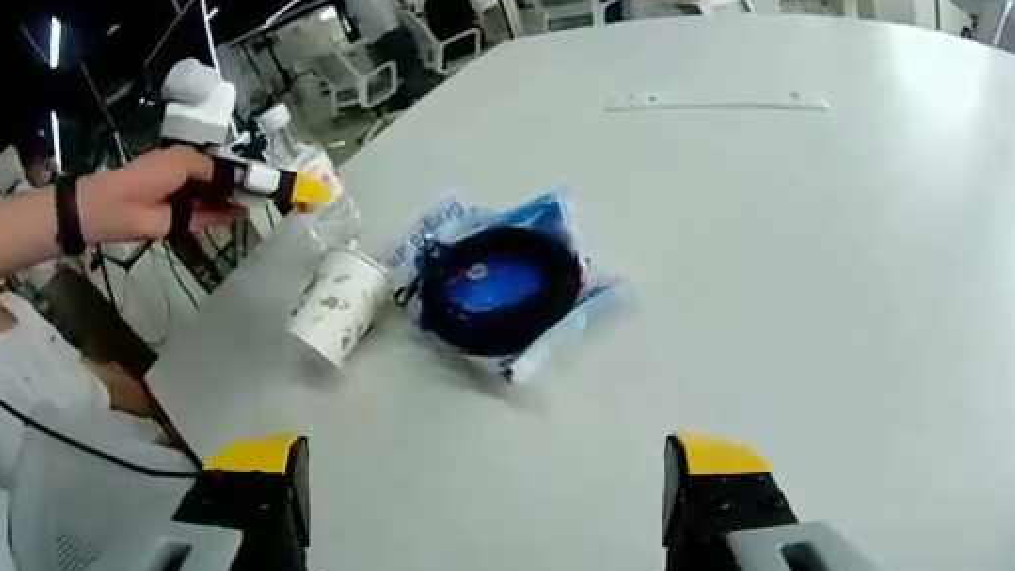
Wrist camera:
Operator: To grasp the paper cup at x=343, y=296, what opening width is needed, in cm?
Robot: 5.8cm
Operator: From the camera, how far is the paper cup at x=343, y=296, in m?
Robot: 0.299m
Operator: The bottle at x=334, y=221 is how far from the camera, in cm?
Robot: 42.3cm
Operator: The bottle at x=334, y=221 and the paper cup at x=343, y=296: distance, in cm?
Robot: 15.0cm
